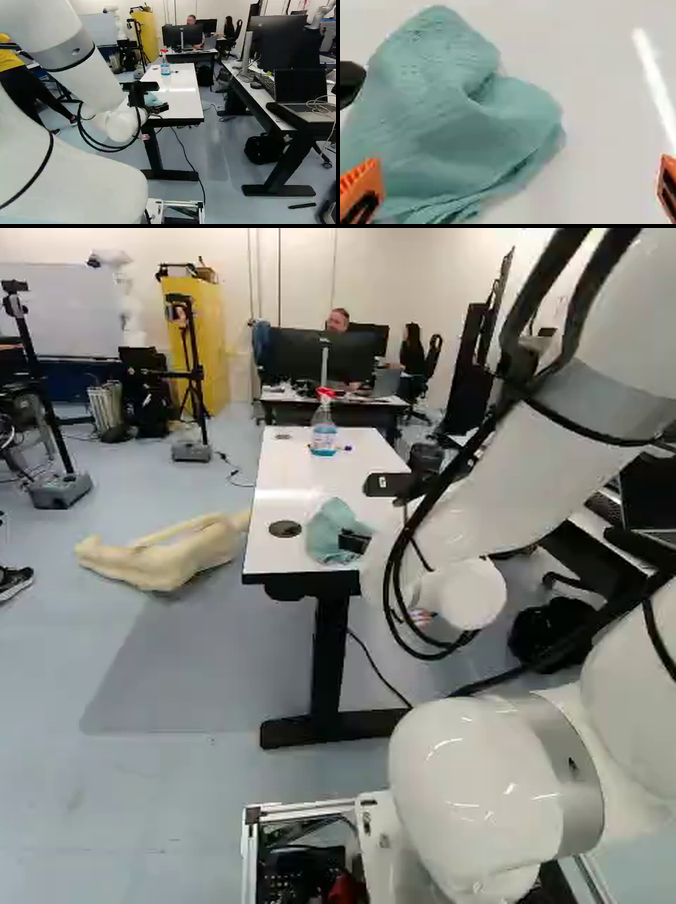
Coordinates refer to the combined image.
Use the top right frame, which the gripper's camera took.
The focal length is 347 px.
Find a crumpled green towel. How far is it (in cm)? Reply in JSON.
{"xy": [447, 122], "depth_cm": 23.2}
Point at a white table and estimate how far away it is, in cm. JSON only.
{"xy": [605, 50], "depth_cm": 40.0}
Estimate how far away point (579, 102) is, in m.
0.331
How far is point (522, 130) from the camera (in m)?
0.256
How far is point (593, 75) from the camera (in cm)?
36.5
